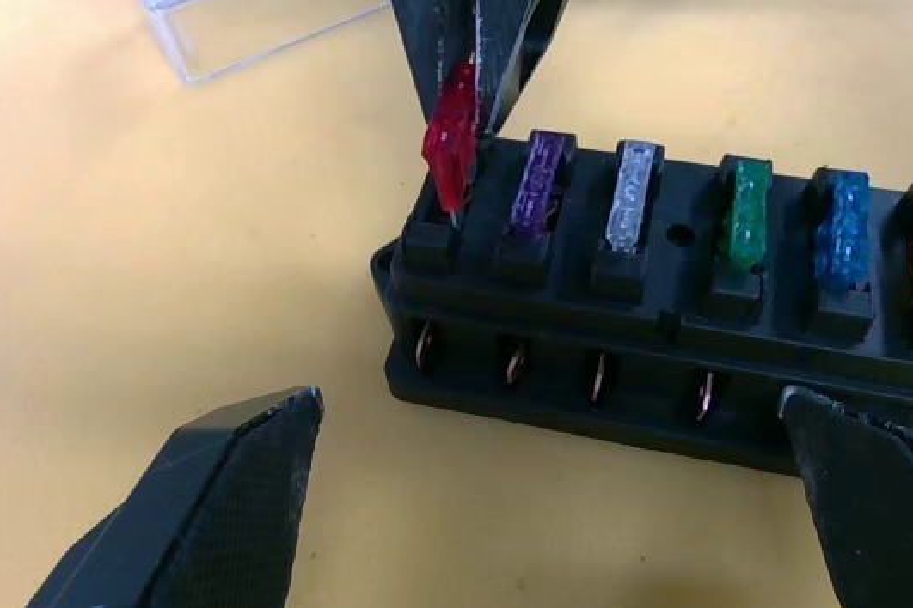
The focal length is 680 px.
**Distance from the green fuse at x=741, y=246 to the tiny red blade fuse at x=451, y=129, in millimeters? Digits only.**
46

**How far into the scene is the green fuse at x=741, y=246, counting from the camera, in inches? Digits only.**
3.9

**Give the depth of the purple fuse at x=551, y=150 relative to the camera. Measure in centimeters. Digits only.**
11.0

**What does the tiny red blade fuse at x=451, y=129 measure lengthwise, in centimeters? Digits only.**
1.9

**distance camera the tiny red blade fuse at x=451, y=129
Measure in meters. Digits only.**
0.095

